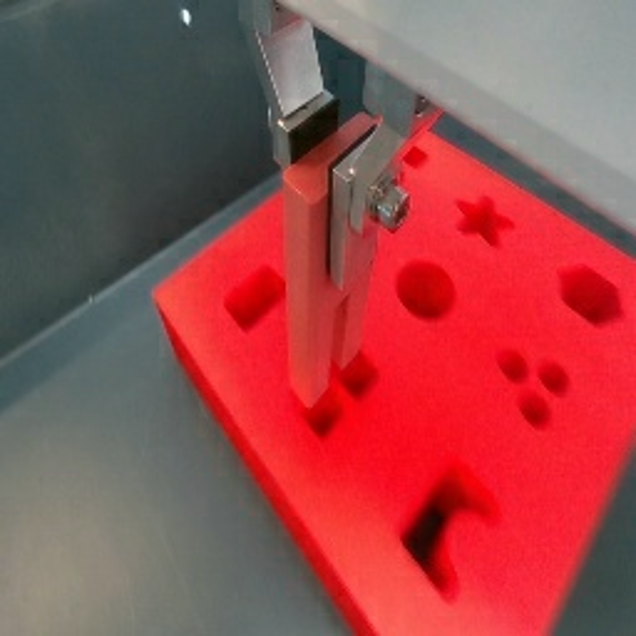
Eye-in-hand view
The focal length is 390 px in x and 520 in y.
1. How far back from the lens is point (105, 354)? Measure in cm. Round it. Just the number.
28
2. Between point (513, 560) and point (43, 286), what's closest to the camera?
point (513, 560)
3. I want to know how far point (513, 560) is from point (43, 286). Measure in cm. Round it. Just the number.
32
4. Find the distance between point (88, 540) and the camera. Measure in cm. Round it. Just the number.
22
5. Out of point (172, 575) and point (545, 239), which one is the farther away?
point (545, 239)
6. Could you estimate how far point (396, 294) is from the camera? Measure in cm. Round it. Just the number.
23
